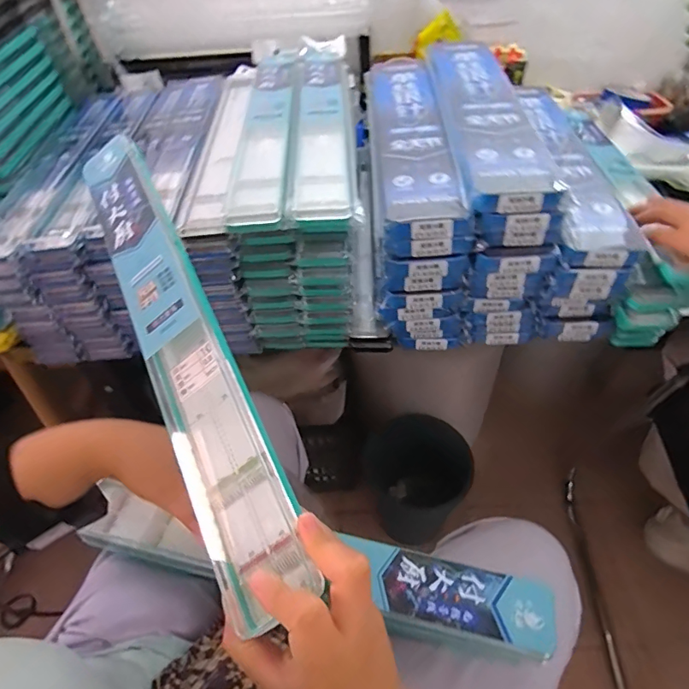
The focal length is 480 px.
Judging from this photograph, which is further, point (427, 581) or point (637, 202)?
point (637, 202)

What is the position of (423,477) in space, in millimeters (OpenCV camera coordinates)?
(185, 311, 1119)

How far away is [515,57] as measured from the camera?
91.9cm

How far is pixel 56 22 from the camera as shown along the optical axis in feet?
2.77

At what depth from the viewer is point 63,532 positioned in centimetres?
39.4

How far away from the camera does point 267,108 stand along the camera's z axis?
615 mm

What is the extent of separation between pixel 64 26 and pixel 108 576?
940 mm

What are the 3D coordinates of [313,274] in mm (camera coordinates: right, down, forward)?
(-35, -78, 533)

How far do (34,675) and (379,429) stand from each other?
2.866 ft

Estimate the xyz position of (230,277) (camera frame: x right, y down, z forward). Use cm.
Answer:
(-13.0, -7.6, 54.4)

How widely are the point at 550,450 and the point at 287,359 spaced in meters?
0.81

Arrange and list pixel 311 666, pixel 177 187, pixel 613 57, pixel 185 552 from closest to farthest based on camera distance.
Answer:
1. pixel 311 666
2. pixel 185 552
3. pixel 177 187
4. pixel 613 57

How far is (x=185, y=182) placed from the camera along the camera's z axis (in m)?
0.57

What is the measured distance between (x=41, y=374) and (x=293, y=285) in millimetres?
763

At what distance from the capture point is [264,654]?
0.857 feet

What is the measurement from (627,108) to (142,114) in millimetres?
901

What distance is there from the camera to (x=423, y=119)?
0.62 meters

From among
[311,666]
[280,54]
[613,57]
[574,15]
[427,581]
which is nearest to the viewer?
[311,666]

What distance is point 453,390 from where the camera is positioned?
40.28 inches

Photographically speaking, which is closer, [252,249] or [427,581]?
[427,581]

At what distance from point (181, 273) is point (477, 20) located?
872mm

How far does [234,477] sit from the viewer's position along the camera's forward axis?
302 millimetres

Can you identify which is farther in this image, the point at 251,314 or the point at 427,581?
the point at 251,314
